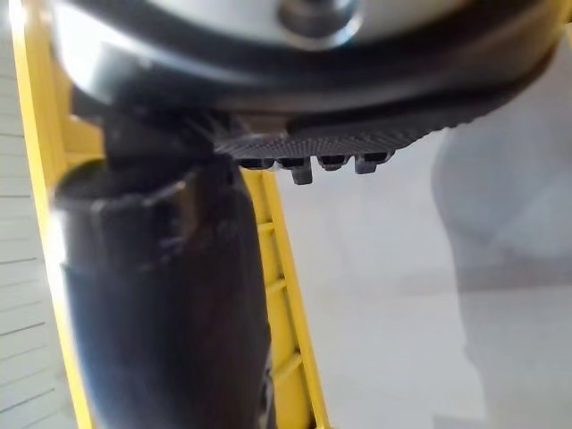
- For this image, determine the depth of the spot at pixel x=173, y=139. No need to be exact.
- 2 inches
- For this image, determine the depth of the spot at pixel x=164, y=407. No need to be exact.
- 2 inches
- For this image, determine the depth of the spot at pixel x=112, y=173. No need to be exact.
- 2 inches
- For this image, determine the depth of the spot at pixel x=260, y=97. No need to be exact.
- 2 inches
